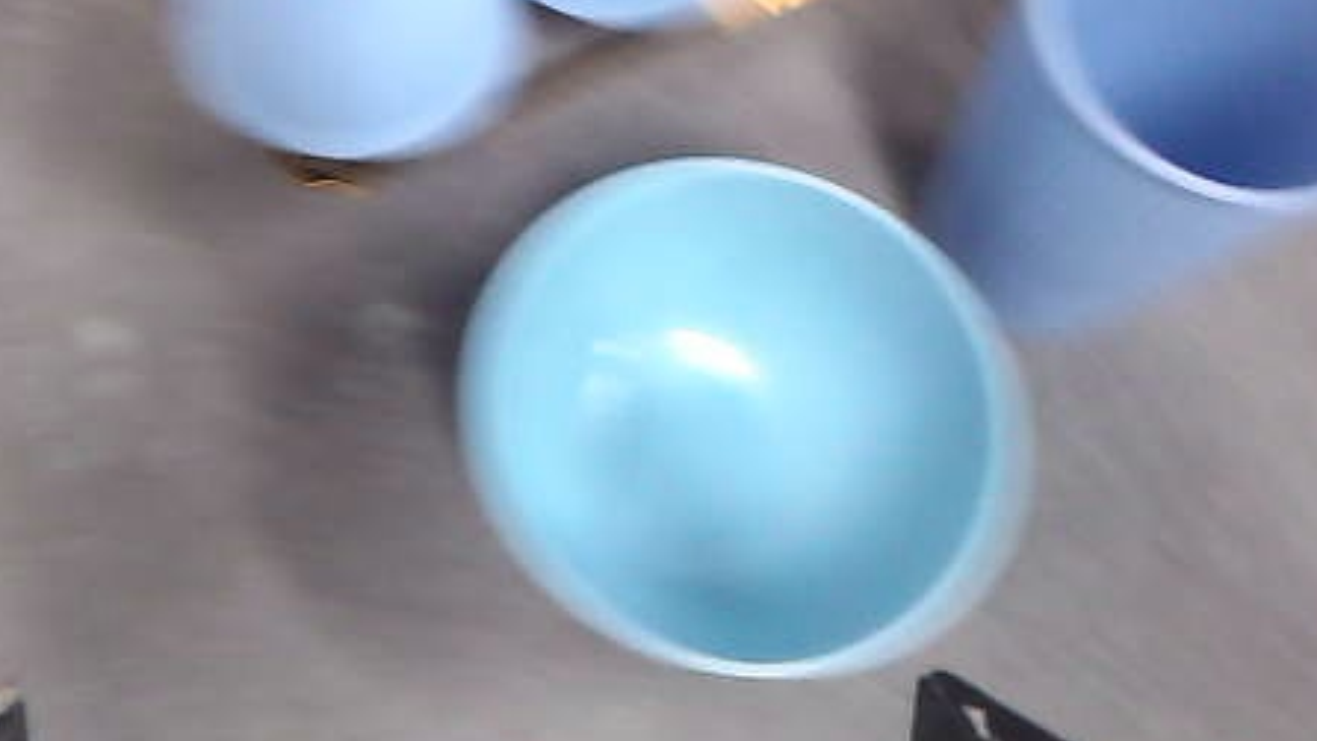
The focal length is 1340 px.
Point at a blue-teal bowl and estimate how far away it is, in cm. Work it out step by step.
Position in the image: (742, 414)
Edges: (747, 163), (747, 674)
Apparent span = 674 − 163 = 511 px
True span ≈ 12.1 cm
Distance = focal length × true span ÷ apparent span = 1340 × 12.1 ÷ 511 = 31.7 cm
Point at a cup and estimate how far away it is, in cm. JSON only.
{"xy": [344, 13], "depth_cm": 29.3}
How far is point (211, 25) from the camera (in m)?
0.316
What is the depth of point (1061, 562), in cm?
35.1
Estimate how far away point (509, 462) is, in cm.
30.3
